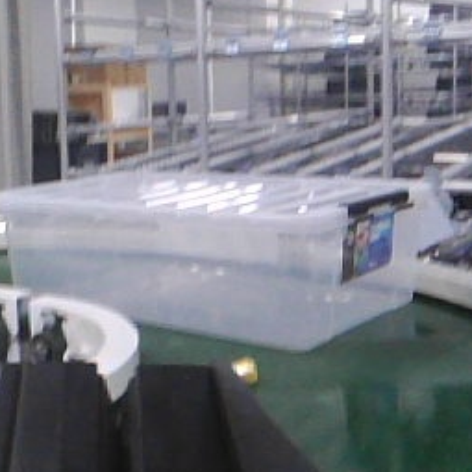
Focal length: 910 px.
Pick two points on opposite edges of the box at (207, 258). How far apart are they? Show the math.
Actual span ~ 61.8 cm
Edge pixels: (9, 250), (412, 268)
Span in pixels = sqrt((412 - 9)**2 + (268 - 250)**2) = 403 px
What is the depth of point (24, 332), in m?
1.249
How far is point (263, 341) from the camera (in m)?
1.170
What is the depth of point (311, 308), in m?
1.131
